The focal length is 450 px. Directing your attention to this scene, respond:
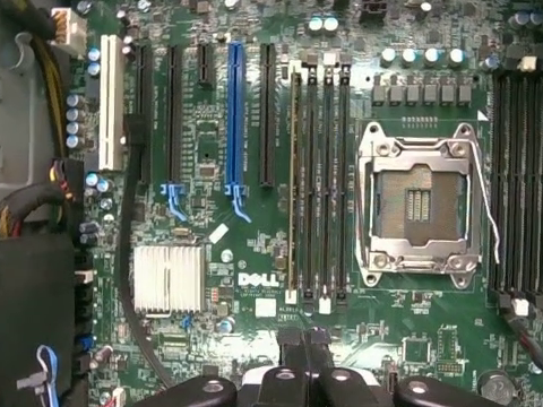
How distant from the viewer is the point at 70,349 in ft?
0.907

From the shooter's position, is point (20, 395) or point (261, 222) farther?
point (261, 222)

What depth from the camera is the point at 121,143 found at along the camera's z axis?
0.291 m

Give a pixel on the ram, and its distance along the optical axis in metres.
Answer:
[295, 187], 0.284 metres

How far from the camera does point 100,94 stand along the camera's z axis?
0.294 m

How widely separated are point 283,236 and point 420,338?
109mm

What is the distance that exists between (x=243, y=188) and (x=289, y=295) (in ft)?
0.240

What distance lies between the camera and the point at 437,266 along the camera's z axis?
276 mm

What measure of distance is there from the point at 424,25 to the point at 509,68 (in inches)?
2.32

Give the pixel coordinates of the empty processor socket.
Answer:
(415,201)

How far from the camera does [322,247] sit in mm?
282

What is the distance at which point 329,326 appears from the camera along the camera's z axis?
28.7cm

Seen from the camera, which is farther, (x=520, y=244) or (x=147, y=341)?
(x=147, y=341)

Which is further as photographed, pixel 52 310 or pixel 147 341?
pixel 147 341

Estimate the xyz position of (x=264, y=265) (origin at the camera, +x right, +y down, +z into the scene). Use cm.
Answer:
(-0.5, 4.0, 29.2)

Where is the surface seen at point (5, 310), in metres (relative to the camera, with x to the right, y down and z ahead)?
(-0.131, 0.053, 0.218)

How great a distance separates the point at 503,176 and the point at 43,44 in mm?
296

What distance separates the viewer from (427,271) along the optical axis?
0.276 m

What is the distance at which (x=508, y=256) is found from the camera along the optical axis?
0.272 meters
